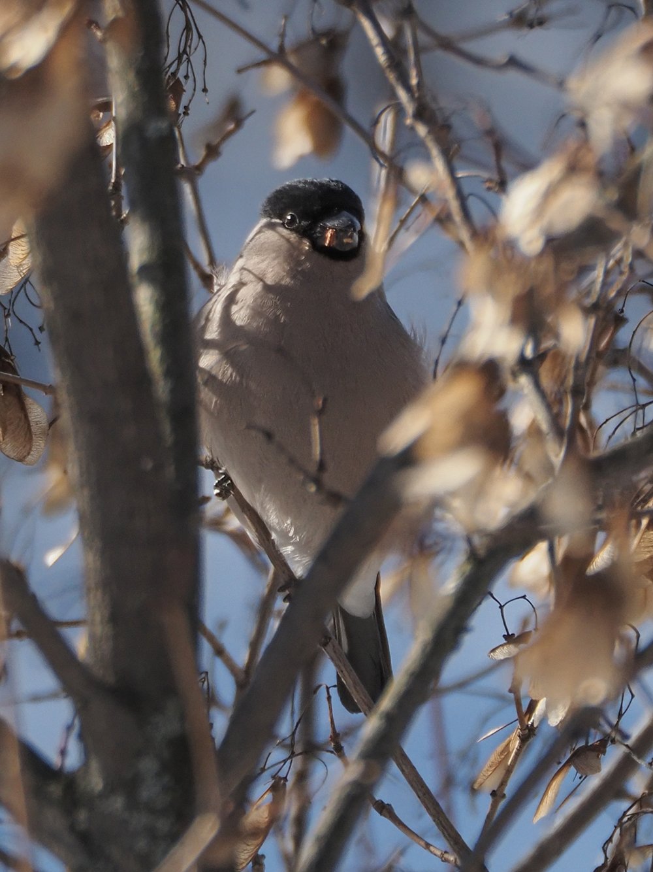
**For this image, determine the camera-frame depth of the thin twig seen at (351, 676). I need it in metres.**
0.450 m

